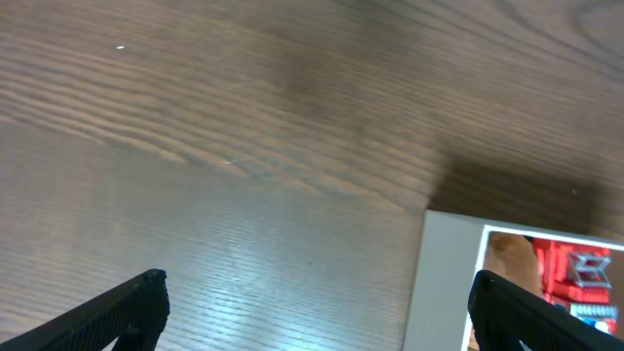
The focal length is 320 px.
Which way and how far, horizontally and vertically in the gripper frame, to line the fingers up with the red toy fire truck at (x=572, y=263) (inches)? Move 8.8 inches right and 4.5 inches down.
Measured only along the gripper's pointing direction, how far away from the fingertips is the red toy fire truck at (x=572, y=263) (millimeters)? Estimated 139 millimeters.
